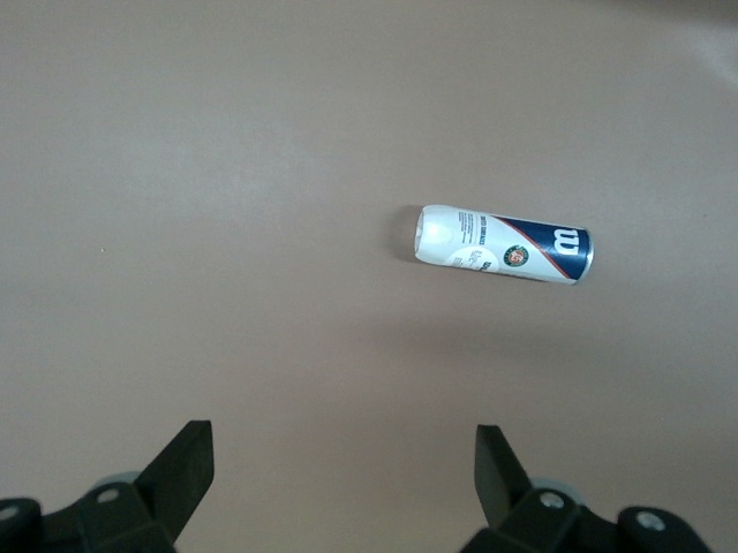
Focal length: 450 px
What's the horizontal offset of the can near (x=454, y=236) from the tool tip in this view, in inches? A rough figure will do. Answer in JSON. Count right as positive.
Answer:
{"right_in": 4}
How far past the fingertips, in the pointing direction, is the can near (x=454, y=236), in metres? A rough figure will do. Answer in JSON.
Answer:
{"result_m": 0.39}
